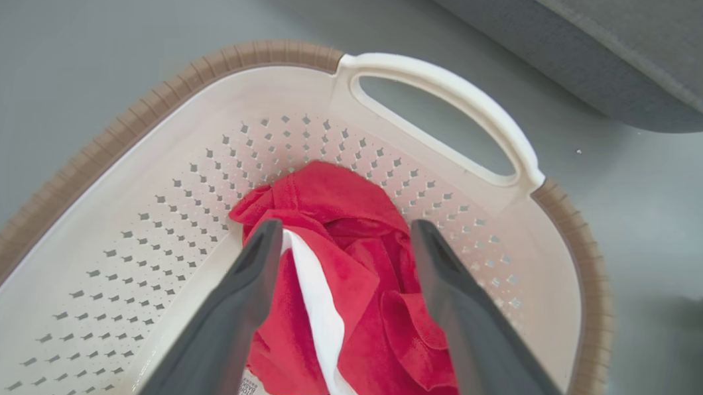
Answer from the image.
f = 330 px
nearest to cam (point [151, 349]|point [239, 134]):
Point [239, 134]
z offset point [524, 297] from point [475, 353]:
4.6 inches
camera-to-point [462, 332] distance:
2.8 inches
